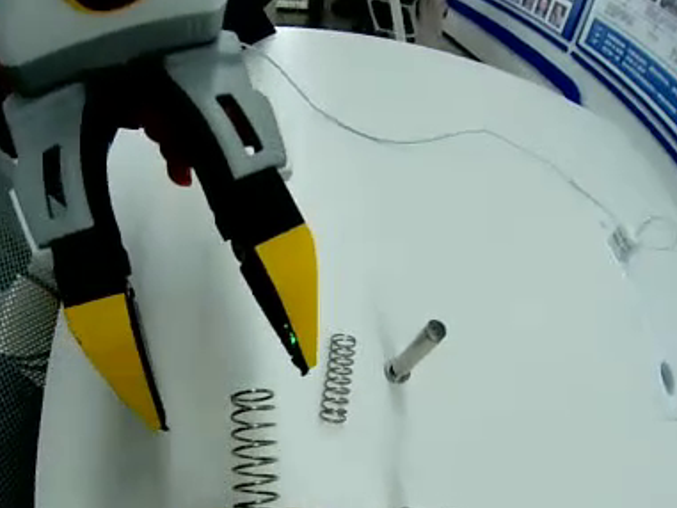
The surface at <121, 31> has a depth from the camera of 3.6 inches.
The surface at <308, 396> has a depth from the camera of 8.1 inches.
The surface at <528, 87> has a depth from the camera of 28.3 inches.
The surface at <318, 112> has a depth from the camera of 16.0 inches.
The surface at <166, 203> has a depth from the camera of 11.0 inches.
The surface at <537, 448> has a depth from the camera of 8.5 inches.
